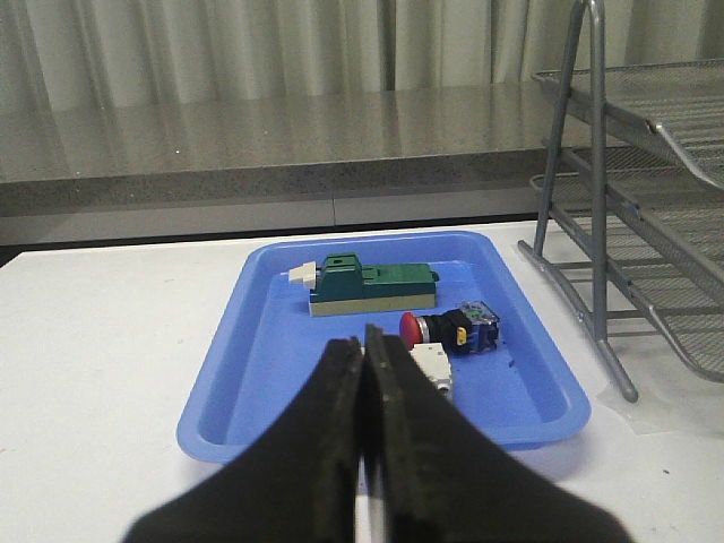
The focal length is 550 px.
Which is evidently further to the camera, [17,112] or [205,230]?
[17,112]

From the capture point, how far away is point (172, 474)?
0.357m

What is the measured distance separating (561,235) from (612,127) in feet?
0.832

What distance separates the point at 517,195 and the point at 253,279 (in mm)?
353

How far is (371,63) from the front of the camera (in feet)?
3.705

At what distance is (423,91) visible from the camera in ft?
3.681

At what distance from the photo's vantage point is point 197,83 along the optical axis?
1150 mm

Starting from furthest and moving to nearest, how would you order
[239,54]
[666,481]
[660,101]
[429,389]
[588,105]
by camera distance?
1. [239,54]
2. [660,101]
3. [588,105]
4. [666,481]
5. [429,389]

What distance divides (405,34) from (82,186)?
2.270ft

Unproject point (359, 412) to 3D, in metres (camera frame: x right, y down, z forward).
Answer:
(-0.001, 0.030, 0.099)

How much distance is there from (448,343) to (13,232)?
59.1cm

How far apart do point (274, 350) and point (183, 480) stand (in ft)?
0.464

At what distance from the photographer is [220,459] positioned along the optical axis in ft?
1.059

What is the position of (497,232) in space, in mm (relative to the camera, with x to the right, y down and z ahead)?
(165, -17, 682)

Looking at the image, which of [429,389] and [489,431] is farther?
[489,431]

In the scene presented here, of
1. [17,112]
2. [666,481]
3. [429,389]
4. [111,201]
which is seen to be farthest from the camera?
[17,112]

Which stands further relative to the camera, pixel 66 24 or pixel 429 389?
pixel 66 24

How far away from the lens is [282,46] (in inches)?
43.89

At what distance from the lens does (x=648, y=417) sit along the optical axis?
377 mm

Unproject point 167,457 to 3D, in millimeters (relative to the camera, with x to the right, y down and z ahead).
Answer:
(-129, 140, 371)

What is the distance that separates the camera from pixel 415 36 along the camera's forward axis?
1.114 meters

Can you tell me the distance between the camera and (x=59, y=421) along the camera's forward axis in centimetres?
41.2

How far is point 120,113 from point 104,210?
484 millimetres
